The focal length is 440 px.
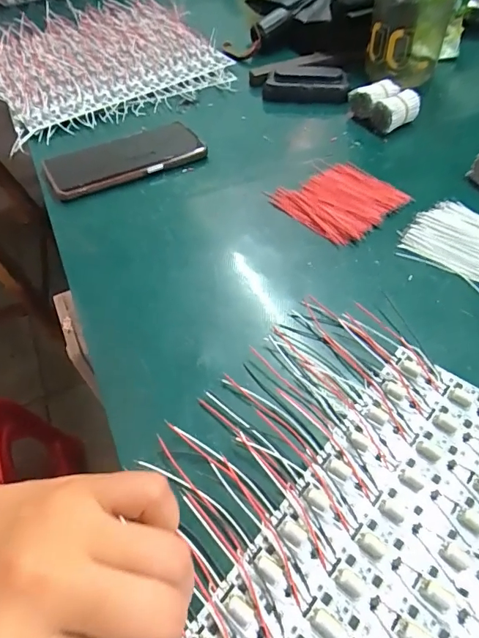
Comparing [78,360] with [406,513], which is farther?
[78,360]

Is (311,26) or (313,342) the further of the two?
(311,26)

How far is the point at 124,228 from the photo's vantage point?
414mm

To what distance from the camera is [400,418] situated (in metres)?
0.279

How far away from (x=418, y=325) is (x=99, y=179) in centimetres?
32.3

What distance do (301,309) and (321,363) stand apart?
0.050 metres

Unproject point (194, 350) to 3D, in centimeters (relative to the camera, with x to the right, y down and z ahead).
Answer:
(-3.2, 2.3, 31.8)

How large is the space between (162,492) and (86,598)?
0.142 ft

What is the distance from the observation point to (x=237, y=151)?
50.0 cm

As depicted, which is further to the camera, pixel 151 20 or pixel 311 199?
pixel 151 20

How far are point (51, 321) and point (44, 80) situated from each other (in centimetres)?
60.0

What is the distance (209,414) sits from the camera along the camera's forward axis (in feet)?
0.942

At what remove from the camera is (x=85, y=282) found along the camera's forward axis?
14.38 inches

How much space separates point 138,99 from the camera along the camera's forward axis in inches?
21.64

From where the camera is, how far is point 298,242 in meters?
0.394

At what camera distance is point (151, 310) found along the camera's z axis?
343mm

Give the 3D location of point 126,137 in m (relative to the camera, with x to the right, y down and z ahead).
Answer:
(-0.125, -0.200, 0.487)

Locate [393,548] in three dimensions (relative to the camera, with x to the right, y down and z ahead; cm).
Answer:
(8.2, 12.2, 23.4)

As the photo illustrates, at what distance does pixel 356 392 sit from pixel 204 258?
0.563 ft

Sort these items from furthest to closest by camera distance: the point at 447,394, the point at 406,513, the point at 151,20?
the point at 151,20
the point at 447,394
the point at 406,513

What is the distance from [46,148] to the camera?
0.498 meters

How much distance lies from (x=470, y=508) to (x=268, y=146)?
40.1 cm

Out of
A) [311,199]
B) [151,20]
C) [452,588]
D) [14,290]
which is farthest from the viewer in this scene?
[14,290]
